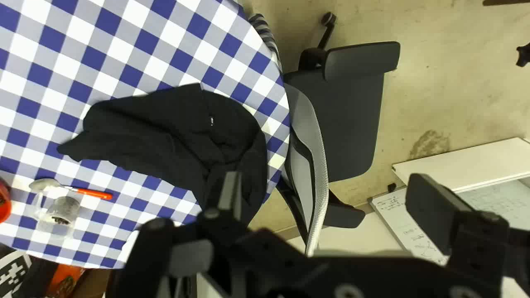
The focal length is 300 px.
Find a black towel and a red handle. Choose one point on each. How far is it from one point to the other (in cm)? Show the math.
Black towel: pixel (179, 135), depth ≈ 77.8 cm
Red handle: pixel (96, 193), depth ≈ 82.2 cm
Offset across the image ≈ 28.4 cm
Depth offset = 82.2 - 77.8 = 4.4 cm
Total distance = √(offset across the image² + depth offset²) = √(28.4² + 4.4²) = 28.7 cm
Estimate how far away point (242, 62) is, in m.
0.721
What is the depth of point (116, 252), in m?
0.961
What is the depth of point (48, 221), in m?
0.786
